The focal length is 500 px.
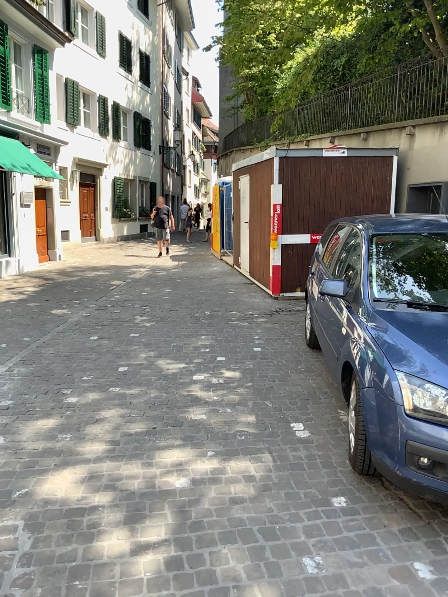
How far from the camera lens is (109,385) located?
4410mm

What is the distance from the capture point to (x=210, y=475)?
9.42ft

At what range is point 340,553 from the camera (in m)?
2.25

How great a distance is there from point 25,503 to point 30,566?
0.51 metres

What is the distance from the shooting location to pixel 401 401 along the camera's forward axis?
7.76 feet

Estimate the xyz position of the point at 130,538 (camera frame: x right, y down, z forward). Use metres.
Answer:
(-0.44, 1.14, 2.33)

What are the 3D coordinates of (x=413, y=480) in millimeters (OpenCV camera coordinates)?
(889, 869, 2350)

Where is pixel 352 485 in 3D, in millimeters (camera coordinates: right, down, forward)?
(710, 1051, 2771)

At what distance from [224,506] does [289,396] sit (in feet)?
5.33

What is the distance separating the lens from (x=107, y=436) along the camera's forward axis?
11.1ft

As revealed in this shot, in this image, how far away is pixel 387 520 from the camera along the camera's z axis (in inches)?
97.2

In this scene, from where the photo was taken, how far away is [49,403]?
3990 mm

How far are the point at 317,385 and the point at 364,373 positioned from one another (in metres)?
1.84

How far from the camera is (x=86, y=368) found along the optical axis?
15.9 feet

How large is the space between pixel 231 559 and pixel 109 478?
3.12ft

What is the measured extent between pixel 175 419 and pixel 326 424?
43.3 inches

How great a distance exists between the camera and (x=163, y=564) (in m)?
2.17
